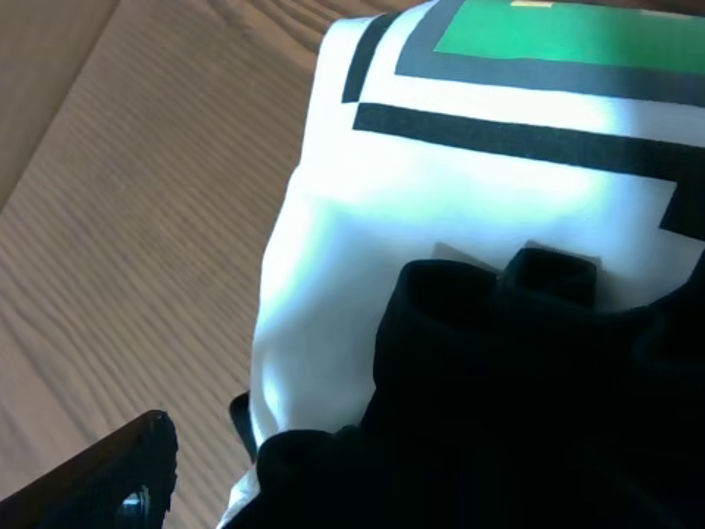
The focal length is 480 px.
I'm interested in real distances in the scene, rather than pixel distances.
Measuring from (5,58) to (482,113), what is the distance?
23.4 cm

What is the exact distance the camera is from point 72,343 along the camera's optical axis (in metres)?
0.225

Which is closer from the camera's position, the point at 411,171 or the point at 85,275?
the point at 411,171

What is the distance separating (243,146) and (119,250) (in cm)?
7.8

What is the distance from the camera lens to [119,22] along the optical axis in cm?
23.5

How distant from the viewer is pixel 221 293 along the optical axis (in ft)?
0.641

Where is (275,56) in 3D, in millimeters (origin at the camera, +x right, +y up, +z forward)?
(-32, 86, 197)

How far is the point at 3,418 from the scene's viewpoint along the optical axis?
0.238 m

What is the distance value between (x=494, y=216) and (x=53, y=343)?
22.5 centimetres

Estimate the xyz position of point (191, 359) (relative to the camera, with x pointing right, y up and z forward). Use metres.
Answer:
(-0.067, -0.039, 0.197)

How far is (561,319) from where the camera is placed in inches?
3.06

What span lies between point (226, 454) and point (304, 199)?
0.124 m

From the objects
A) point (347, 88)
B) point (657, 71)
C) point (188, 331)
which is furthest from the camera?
point (188, 331)

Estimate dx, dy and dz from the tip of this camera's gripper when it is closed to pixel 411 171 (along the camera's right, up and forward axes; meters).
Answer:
(0.013, 0.054, 0.005)

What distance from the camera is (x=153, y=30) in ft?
0.738

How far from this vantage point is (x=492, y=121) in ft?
0.306

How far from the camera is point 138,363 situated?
0.208m

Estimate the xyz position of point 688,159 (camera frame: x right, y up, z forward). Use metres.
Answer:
(0.056, 0.018, 0.079)

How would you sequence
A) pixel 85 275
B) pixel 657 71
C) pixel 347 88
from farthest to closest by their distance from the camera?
1. pixel 85 275
2. pixel 347 88
3. pixel 657 71

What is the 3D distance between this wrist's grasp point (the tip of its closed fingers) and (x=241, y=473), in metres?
0.108

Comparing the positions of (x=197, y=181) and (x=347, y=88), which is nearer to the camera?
(x=347, y=88)

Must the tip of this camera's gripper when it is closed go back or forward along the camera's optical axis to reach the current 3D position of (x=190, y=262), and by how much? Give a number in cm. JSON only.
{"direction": "forward", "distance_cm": 10.8}

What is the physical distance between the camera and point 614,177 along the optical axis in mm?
84

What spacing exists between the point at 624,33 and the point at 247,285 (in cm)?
14.8

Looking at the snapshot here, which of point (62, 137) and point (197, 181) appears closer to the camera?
point (197, 181)

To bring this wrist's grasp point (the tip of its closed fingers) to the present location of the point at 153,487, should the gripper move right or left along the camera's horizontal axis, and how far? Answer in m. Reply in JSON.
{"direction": "left", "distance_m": 0.035}
